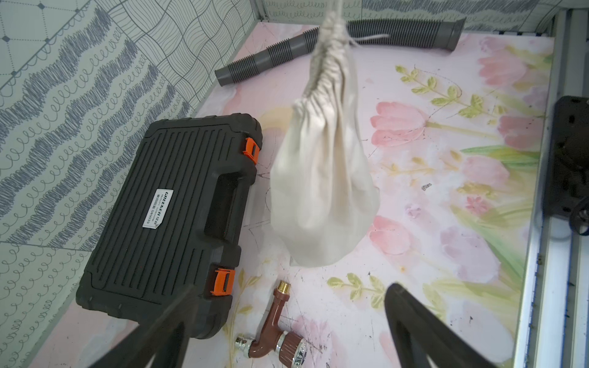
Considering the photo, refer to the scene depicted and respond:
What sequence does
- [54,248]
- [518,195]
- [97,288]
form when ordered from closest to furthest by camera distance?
[518,195]
[97,288]
[54,248]

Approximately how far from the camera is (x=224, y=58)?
64.5 centimetres

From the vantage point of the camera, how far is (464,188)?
33.3 cm

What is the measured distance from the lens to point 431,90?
416mm

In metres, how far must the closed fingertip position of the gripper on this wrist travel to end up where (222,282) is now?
0.27

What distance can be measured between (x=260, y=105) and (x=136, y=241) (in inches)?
14.75

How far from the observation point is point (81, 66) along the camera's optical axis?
378 millimetres

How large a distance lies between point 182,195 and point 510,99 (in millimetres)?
612

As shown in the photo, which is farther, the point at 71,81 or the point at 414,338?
the point at 71,81

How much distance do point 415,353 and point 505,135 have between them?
1.423ft

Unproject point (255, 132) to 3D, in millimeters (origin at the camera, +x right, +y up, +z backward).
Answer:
(-72, 90, -425)

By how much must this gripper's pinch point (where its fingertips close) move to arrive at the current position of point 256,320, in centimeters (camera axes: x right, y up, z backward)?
(-5.7, -16.7, -24.4)

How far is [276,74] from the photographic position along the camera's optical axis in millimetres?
551

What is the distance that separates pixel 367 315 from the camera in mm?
303

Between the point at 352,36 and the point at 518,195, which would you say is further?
the point at 352,36

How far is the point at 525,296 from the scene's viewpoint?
0.27 meters

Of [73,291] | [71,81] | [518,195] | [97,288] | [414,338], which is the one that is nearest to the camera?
[414,338]

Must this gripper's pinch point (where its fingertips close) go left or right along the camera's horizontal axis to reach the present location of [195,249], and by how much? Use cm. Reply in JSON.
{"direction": "left", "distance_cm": 15.1}

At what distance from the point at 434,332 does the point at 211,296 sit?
12.41 inches

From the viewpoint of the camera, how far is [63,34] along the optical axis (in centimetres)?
34.8

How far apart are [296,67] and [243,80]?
152 mm

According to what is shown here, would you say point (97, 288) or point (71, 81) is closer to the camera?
point (97, 288)

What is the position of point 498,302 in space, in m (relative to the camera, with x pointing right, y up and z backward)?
(0.274, -0.152, -0.272)

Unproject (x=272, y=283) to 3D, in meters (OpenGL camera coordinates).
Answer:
(-0.031, -0.168, -0.354)

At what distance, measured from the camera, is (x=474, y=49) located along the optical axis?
0.43 m

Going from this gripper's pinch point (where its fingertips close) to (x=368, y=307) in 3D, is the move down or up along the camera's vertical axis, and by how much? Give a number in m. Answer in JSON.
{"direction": "down", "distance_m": 0.128}

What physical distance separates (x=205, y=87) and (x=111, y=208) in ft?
1.26
